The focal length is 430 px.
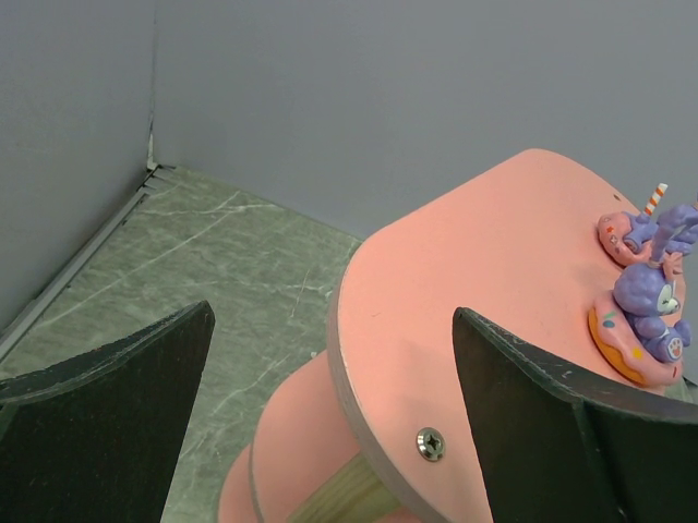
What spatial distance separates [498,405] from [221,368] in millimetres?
488

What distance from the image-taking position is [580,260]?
30.4 cm

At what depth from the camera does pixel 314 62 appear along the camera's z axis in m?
0.591

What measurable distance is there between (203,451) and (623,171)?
0.697m

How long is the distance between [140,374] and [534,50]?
1.998 feet

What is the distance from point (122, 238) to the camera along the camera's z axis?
0.609m

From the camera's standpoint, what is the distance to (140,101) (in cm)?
61.9

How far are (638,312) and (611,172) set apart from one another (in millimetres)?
505

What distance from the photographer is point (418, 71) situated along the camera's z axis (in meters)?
0.581

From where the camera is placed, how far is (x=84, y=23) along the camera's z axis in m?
0.438

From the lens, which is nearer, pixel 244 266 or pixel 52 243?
pixel 52 243

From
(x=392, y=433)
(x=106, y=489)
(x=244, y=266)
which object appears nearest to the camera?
(x=106, y=489)

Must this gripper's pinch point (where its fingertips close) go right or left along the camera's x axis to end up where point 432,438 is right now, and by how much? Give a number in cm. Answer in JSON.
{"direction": "right", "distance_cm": 3.9}

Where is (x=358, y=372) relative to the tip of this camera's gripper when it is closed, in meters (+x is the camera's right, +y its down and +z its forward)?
(0.010, 0.026, 0.024)

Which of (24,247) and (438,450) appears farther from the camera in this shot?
(24,247)

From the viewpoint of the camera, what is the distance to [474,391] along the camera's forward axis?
0.396 ft

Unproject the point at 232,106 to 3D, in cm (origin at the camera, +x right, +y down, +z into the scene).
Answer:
(-17.7, -24.4, 65.5)

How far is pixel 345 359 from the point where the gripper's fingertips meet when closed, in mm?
33

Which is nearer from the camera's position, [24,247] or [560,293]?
[560,293]

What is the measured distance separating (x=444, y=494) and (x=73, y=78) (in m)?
0.525

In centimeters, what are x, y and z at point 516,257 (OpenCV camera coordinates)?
(10.8, -0.4, 27.1)

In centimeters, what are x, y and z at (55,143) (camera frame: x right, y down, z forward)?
(-32.0, -13.3, 46.2)

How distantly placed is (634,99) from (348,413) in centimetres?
61.8

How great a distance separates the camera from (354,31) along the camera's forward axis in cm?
55.6

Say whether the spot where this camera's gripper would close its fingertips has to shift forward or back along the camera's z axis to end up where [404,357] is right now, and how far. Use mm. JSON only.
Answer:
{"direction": "forward", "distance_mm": 37}

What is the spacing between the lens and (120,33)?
507mm

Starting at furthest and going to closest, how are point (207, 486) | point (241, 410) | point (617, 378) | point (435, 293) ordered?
point (241, 410), point (207, 486), point (617, 378), point (435, 293)
